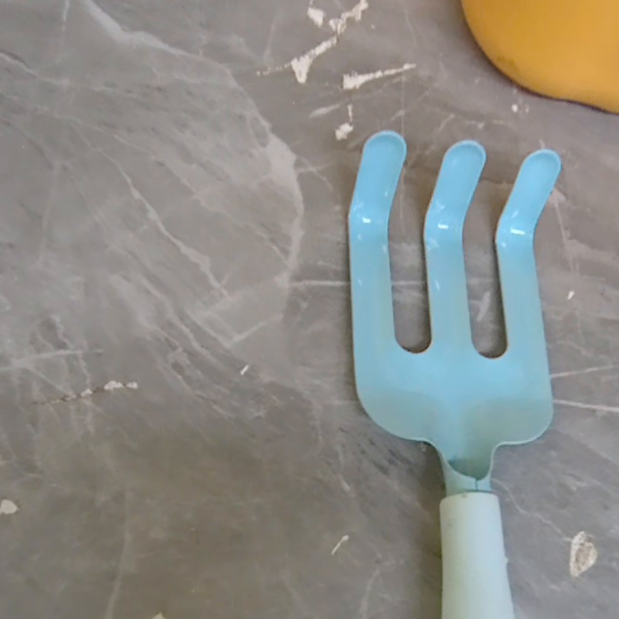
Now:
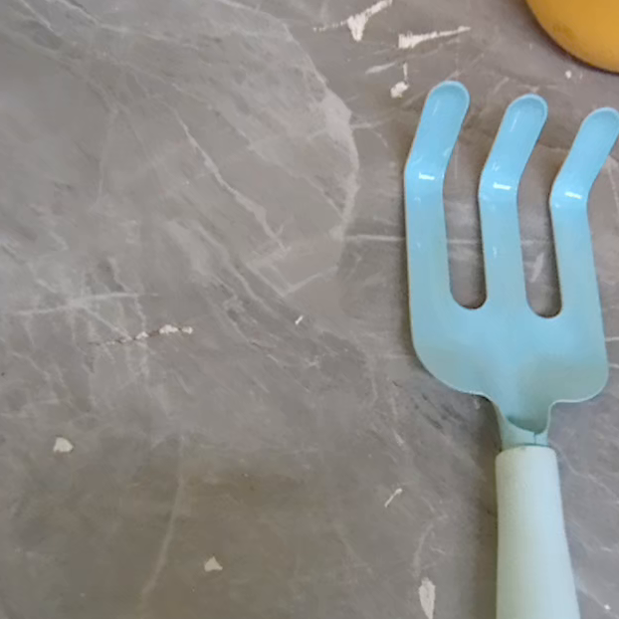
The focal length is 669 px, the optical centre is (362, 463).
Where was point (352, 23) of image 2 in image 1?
[296, 65]
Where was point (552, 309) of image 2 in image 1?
[497, 349]
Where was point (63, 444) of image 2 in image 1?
[8, 506]
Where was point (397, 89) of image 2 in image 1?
[342, 130]
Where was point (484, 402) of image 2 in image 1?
[427, 447]
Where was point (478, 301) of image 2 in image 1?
[422, 343]
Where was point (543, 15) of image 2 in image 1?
[489, 47]
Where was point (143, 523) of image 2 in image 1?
[90, 582]
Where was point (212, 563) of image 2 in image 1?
out of view
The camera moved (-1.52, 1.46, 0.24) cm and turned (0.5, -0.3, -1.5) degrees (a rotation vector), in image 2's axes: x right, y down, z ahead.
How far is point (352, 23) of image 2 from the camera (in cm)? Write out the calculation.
Same point in image 1: (296, 65)
Lens distortion: small, but non-square pixels can throw off triangulation
Estimated depth ≈ 23.3 cm
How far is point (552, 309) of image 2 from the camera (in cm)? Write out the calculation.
Same point in image 1: (497, 349)
Lens distortion: small, but non-square pixels can throw off triangulation
Estimated depth ≈ 22.0 cm
